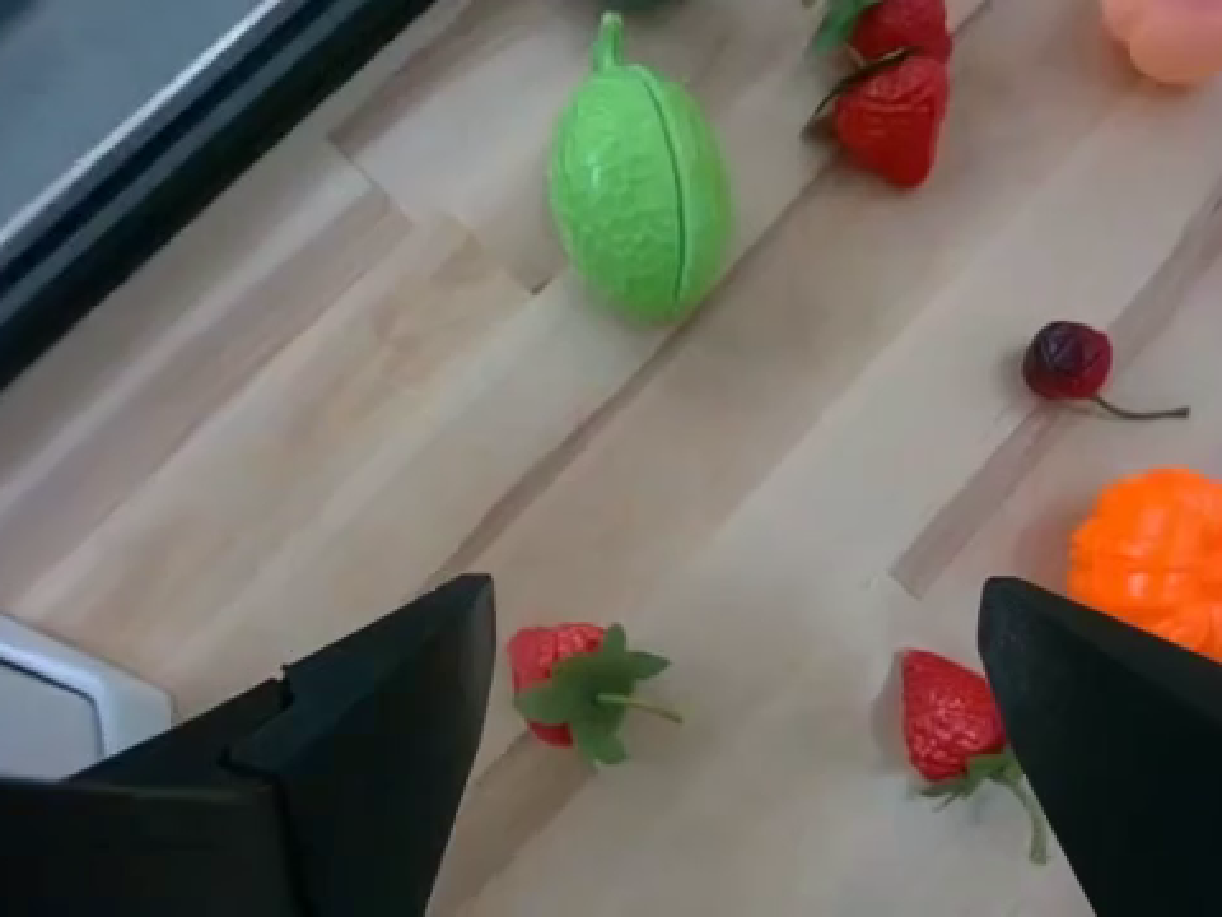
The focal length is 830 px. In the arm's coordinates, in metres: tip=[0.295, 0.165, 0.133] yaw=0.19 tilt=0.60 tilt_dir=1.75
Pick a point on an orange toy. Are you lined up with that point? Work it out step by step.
Orange toy: at (1182, 556)
Where the gripper would land, going straight down: (702, 647)
Offset right in the picture ~ 0.117 m
Offset up in the picture ~ 0.020 m
Picture right, in the arm's axes = (cos(yaw), sin(yaw)) = (cos(0.19), sin(0.19)) = (0.982, 0.189)
Picture up, in the arm's axes = (-sin(yaw), cos(yaw)) = (-0.189, 0.982)
Move = offset right * picture right + offset up * picture up = 0.117 * (0.982, 0.189) + 0.020 * (-0.189, 0.982) = (0.111, 0.042) m
Target = tip + move = (0.295, 0.165) + (0.111, 0.042) = (0.406, 0.207) m
Distance to move = sqrt(0.111**2 + 0.042**2) = 0.119 m
Lined up (within 0.02 m)? 0.119 >= 0.02, so no
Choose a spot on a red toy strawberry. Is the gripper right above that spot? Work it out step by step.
Red toy strawberry: at (961, 755)
Where the gripper would land, going straight down: (702, 647)
Offset right in the picture ~ 0.063 m
Offset up in the picture ~ -0.027 m
Picture right, in the arm's axes = (cos(yaw), sin(yaw)) = (cos(0.19), sin(0.19)) = (0.982, 0.189)
Picture up, in the arm's axes = (-sin(yaw), cos(yaw)) = (-0.189, 0.982)
Move = offset right * picture right + offset up * picture up = 0.063 * (0.982, 0.189) + (-0.027) * (-0.189, 0.982) = (0.067, -0.015) m
Target = tip + move = (0.295, 0.165) + (0.067, -0.015) = (0.362, 0.150) m
Distance to move = sqrt(0.067**2 + (-0.015)**2) = 0.069 m
Lined up (within 0.02 m)? 0.069 >= 0.02, so no
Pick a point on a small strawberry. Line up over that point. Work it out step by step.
Small strawberry: at (576, 671)
Where the gripper would land, going straight down: (702, 647)
Offset right in the picture ~ -0.032 m
Offset up in the picture ~ -0.006 m
Picture right, in the arm's axes = (cos(yaw), sin(yaw)) = (cos(0.19), sin(0.19)) = (0.982, 0.189)
Picture up, in the arm's axes = (-sin(yaw), cos(yaw)) = (-0.189, 0.982)
Move = offset right * picture right + offset up * picture up = -0.032 * (0.982, 0.189) + (-0.006) * (-0.189, 0.982) = (-0.030, -0.012) m
Target = tip + move = (0.295, 0.165) + (-0.030, -0.012) = (0.265, 0.153) m
Distance to move = sqrt((-0.030)**2 + (-0.012)**2) = 0.032 m
Lined up before moving (within 0.02 m)? 0.032 >= 0.02, so no
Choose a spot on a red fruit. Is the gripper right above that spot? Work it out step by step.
Red fruit: at (894, 92)
Where the gripper would land, going straight down: (702, 647)
Offset right in the picture ~ 0.054 m
Offset up in the picture ~ 0.150 m
Picture right, in the arm's axes = (cos(yaw), sin(yaw)) = (cos(0.19), sin(0.19)) = (0.982, 0.189)
Picture up, in the arm's axes = (-sin(yaw), cos(yaw)) = (-0.189, 0.982)
Move = offset right * picture right + offset up * picture up = 0.054 * (0.982, 0.189) + 0.150 * (-0.189, 0.982) = (0.025, 0.158) m
Target = tip + move = (0.295, 0.165) + (0.025, 0.158) = (0.320, 0.323) m
Distance to move = sqrt(0.025**2 + 0.158**2) = 0.160 m
Lined up (within 0.02 m)? 0.160 >= 0.02, so no
